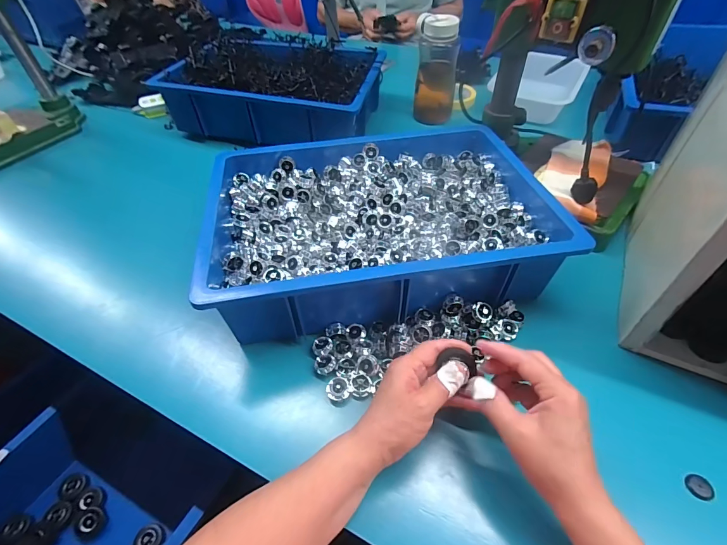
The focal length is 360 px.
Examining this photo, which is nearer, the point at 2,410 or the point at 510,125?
the point at 510,125

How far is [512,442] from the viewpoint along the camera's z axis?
0.929 ft

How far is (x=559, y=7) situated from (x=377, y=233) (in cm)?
38.7

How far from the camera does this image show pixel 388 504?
0.329 m

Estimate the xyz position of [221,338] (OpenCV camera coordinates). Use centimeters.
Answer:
(-18.3, 8.5, 46.5)

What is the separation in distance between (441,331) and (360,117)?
502mm

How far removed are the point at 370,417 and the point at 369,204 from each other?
12.68 inches

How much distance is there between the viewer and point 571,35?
49.0cm

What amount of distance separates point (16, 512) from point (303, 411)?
0.552 m

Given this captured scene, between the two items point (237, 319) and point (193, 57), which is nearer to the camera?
point (237, 319)

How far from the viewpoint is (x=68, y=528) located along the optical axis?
1.795 feet

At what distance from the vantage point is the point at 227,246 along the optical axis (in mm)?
493

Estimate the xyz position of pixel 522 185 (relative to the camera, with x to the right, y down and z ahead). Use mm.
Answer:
(232, -127, 525)

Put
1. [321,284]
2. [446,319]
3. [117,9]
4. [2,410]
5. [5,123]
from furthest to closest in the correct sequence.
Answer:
[117,9] → [2,410] → [5,123] → [446,319] → [321,284]

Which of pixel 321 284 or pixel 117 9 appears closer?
pixel 321 284

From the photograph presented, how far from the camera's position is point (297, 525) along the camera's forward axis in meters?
0.275

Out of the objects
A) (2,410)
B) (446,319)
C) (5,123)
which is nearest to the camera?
(446,319)

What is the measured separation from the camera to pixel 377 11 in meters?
1.351

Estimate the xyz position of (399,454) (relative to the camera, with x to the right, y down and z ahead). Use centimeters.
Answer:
(3.2, 16.0, 31.8)

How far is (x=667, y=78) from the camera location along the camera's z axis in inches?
34.28

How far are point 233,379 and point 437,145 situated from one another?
1.596ft

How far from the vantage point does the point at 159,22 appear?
3.690 feet

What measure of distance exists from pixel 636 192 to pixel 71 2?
1.966 m
